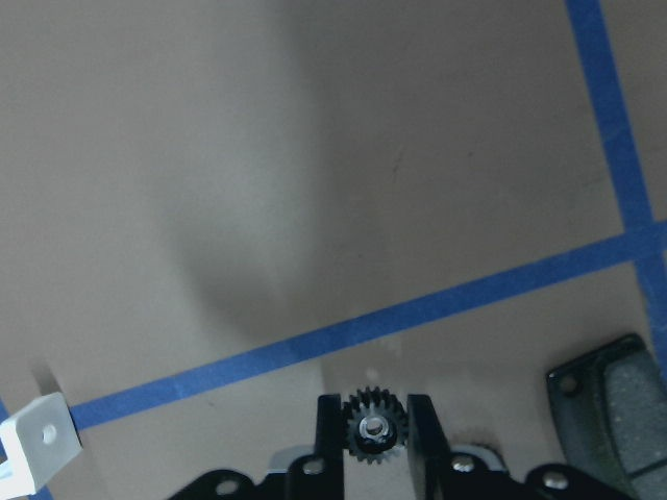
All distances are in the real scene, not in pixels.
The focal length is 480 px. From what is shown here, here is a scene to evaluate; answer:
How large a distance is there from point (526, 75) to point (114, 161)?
0.132 meters

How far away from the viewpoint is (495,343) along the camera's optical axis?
0.165m

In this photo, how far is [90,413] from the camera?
0.578ft

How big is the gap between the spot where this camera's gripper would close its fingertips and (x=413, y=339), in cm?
3.1

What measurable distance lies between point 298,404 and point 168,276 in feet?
0.209

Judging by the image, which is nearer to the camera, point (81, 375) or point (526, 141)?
point (526, 141)

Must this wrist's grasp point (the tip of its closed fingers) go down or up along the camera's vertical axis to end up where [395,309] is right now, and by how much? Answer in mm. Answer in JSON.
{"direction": "up", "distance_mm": 38}

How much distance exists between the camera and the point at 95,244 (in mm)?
160

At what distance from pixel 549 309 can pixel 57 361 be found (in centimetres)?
17.2

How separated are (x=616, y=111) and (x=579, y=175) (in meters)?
0.022

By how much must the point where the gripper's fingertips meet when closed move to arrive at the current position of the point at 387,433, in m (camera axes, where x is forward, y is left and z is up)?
(-0.015, -0.003, 0.003)

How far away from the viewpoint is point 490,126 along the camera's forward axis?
150 mm

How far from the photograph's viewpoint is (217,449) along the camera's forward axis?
17.6 cm

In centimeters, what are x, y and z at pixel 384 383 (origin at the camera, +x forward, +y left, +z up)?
(16.9, -1.6, -4.7)

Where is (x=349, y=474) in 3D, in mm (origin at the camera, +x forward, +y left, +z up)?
(178, -4, -83)

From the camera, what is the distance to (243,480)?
0.353 ft

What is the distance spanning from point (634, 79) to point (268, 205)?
119 mm

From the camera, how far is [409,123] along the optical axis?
15.0cm

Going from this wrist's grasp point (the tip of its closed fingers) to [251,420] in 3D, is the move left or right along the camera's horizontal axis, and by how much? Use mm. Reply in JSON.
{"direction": "left", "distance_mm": 43}

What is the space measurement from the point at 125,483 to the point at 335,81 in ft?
0.535

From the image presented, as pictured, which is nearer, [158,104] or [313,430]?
[158,104]

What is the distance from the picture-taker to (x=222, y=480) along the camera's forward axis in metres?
0.105

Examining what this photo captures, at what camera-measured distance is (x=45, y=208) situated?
15.8cm

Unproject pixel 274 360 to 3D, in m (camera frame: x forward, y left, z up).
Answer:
(0.168, 0.022, -0.039)
